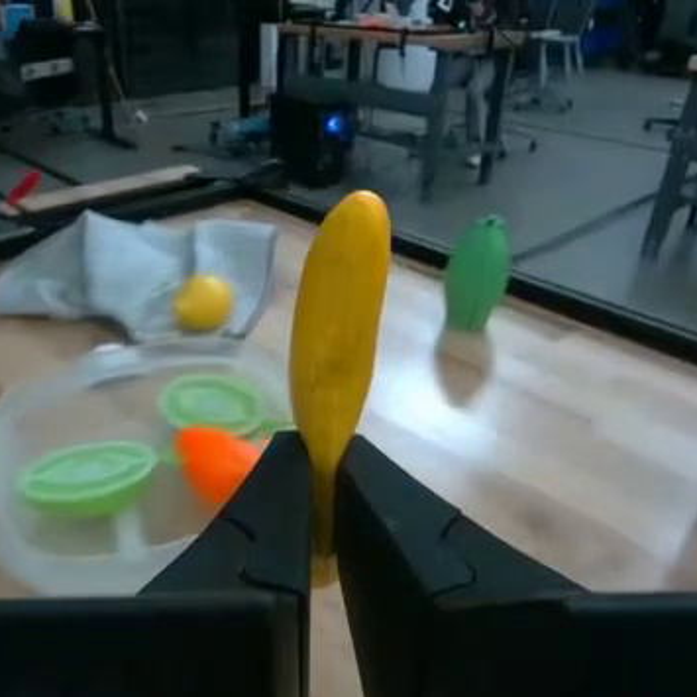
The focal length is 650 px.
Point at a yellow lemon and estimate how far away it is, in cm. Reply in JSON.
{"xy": [205, 297], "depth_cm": 50.6}
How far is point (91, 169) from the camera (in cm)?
398.4
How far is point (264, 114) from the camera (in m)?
4.35
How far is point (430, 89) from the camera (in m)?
3.58
